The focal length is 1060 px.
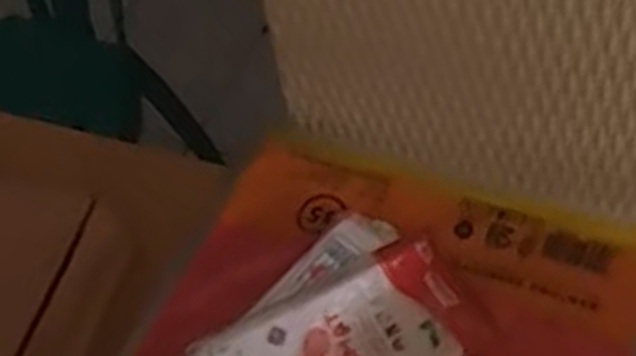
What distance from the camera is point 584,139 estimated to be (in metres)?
0.842

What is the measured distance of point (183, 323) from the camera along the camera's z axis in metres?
0.863

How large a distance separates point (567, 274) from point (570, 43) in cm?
18.9

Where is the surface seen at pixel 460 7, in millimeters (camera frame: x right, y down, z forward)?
(107, -129, 790)

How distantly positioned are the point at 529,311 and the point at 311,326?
170mm

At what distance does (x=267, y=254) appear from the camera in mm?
891

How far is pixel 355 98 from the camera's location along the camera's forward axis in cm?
92.9

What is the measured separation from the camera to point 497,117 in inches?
34.10

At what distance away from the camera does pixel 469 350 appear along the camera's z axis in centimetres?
80.8

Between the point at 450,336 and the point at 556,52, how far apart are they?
234 mm

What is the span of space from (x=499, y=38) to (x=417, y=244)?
183mm

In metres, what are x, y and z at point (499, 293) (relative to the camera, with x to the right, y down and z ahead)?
(0.144, 0.092, 0.834)

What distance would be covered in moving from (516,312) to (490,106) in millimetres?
171

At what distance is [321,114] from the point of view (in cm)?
96.7

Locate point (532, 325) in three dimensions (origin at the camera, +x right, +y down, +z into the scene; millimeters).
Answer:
(166, 115, 810)

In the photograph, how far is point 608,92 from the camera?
79.0 cm

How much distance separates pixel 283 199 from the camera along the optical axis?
91.9 cm

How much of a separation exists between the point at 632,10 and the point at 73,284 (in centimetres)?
50.2
